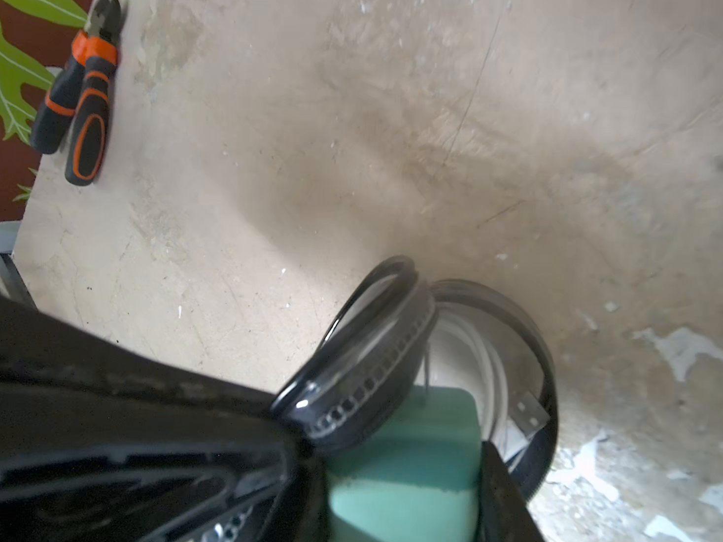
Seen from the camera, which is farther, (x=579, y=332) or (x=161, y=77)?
(x=161, y=77)

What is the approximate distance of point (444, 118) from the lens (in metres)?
0.164

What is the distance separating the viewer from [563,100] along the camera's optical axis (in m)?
0.137

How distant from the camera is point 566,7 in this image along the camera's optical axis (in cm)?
13.8

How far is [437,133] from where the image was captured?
0.165 meters

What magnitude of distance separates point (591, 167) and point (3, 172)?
58.9 cm

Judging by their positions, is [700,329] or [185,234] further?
[185,234]

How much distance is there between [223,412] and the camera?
0.072 m

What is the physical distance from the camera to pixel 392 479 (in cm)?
7.9

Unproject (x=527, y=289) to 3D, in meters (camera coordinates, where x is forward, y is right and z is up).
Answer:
(0.140, 0.073, -0.008)

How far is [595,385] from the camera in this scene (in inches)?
4.89

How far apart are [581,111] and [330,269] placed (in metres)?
0.140

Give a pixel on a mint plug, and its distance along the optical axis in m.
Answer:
(402, 512), 0.078 m

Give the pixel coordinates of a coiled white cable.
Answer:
(478, 351)

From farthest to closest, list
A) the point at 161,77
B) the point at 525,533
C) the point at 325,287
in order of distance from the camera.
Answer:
the point at 161,77
the point at 325,287
the point at 525,533

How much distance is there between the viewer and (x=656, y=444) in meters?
0.113

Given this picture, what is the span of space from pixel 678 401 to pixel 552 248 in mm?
69

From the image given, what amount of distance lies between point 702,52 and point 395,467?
173 millimetres

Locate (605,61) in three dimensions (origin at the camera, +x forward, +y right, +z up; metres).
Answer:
(0.130, 0.101, 0.081)
